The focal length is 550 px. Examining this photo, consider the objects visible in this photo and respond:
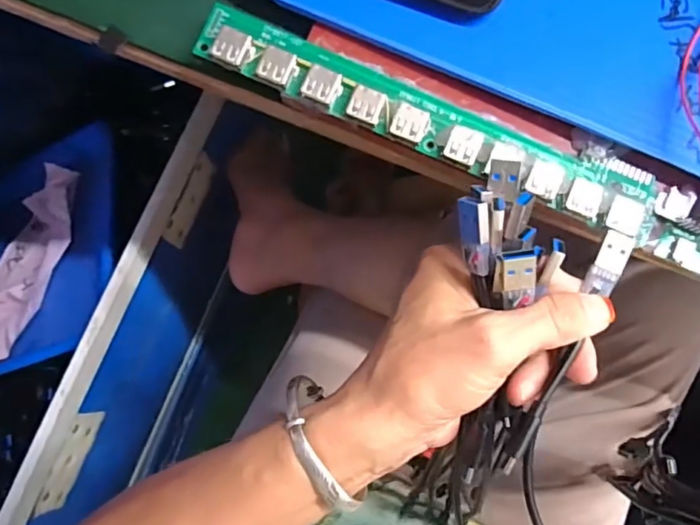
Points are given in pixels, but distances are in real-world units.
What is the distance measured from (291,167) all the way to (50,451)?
32.6 centimetres

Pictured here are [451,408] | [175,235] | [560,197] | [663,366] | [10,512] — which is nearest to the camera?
[451,408]

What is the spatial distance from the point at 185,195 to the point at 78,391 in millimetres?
193

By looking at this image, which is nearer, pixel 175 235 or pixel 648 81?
pixel 648 81

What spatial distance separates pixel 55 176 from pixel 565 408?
572 millimetres

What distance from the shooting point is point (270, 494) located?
0.742ft

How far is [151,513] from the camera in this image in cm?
23.7

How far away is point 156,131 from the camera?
2.126 feet

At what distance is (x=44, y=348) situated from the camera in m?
0.557

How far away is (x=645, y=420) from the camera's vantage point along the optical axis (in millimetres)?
362

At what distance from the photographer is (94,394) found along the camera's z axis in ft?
1.654

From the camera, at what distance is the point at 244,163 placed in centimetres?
59.0

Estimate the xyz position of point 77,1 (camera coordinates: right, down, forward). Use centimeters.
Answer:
(-11.5, -11.1, 25.9)

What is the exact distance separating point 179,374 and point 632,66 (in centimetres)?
62.0

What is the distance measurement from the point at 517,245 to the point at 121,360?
0.437 metres

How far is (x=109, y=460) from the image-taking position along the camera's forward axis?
1.896ft

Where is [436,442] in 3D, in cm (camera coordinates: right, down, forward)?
(3.7, 7.6, 22.7)

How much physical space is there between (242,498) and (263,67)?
17.6cm

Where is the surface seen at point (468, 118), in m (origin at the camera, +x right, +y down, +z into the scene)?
(0.051, -0.060, 0.234)

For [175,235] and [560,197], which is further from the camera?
[175,235]

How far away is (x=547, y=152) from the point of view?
230mm

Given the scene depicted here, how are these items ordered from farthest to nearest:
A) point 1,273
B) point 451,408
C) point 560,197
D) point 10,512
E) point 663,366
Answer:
point 1,273 > point 10,512 > point 663,366 > point 560,197 > point 451,408

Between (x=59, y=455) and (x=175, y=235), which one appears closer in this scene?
(x=59, y=455)
